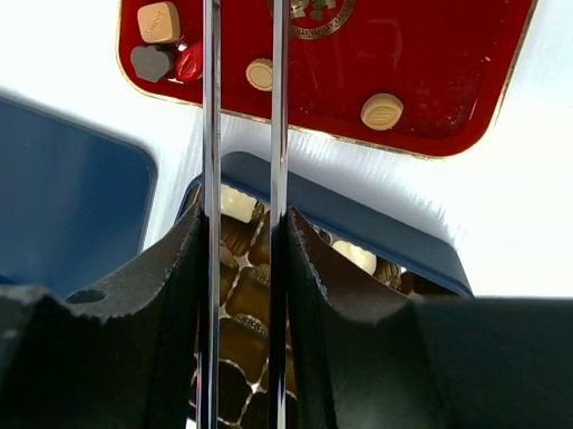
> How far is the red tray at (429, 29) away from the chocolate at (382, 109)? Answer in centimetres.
About 5.4cm.
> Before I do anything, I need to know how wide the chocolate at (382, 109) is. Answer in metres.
About 0.022m.
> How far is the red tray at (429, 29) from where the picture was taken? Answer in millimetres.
About 256mm.
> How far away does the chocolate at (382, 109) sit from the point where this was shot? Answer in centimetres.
About 26.1cm.
